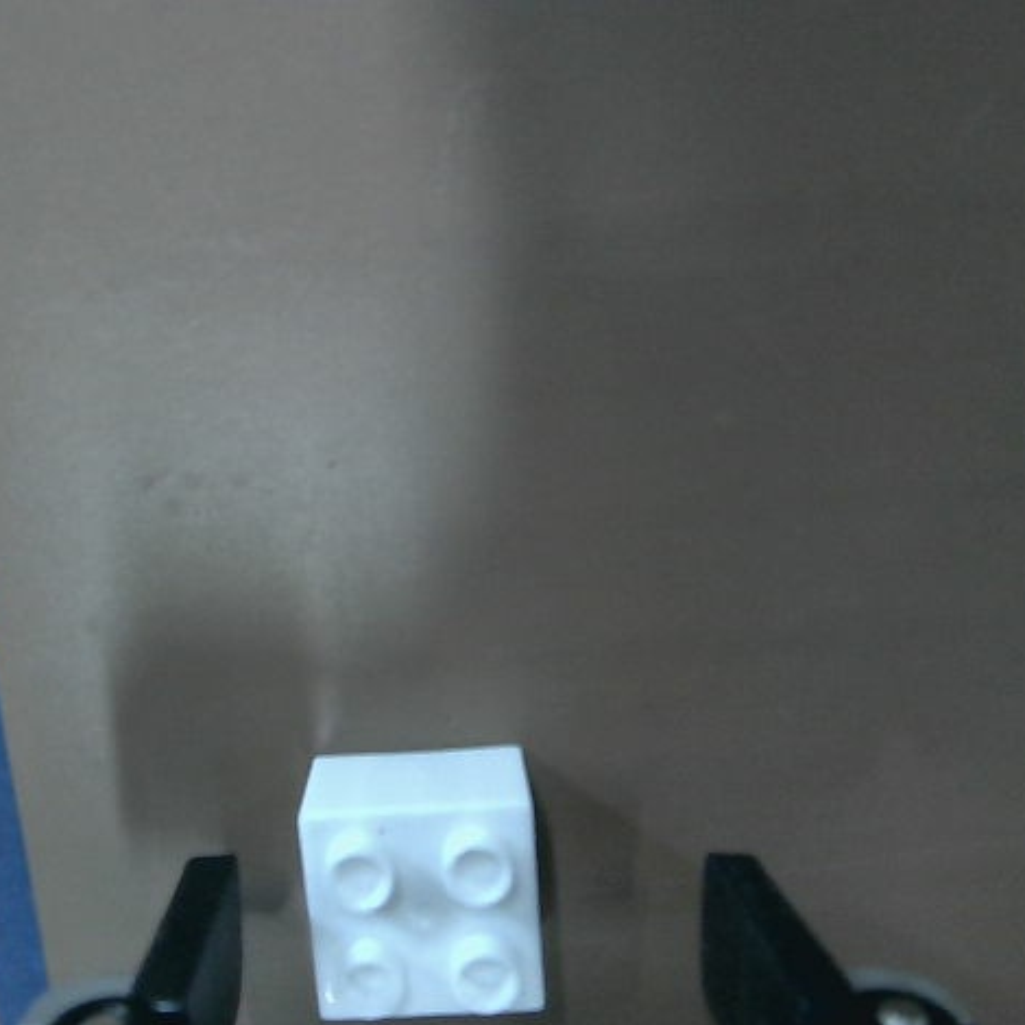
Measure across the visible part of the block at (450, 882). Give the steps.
True size ≈ 3.3 cm
Endpoints: (307, 891), (535, 877)
Apparent size = √((535 - 307)² + (891 - 877)²) = 228 px
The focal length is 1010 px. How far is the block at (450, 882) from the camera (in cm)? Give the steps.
Depth = focal length × true size / apparent size = 1010 × 3.3 / 228 = 14.6 cm
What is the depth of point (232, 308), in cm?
14.7
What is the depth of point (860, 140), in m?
0.140
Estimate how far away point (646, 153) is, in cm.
14.1
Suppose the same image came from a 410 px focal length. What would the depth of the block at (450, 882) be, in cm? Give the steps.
Depth = focal length × true size / apparent size = 410 × 3.3 / 228 = 5.9 cm
